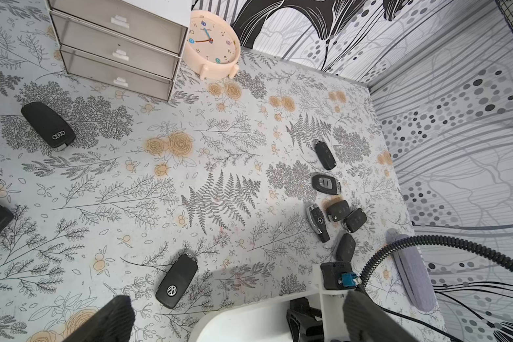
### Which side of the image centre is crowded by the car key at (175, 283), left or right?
left

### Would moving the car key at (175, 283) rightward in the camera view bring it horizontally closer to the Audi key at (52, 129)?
no

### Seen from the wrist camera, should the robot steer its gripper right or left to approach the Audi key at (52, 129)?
left

